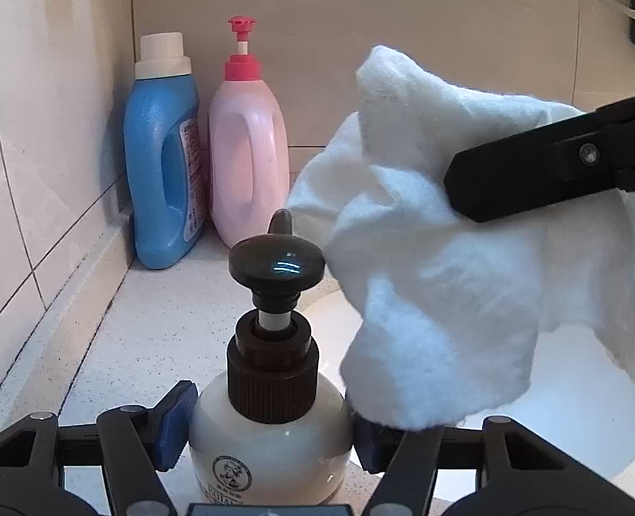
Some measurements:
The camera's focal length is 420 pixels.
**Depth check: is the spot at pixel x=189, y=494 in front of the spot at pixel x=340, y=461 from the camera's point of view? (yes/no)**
No

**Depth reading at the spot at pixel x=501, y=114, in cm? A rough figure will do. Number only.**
9

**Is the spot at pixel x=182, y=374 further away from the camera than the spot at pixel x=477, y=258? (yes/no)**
Yes

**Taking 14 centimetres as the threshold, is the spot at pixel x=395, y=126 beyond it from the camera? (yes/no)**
No

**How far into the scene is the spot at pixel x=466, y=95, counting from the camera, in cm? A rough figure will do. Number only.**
10

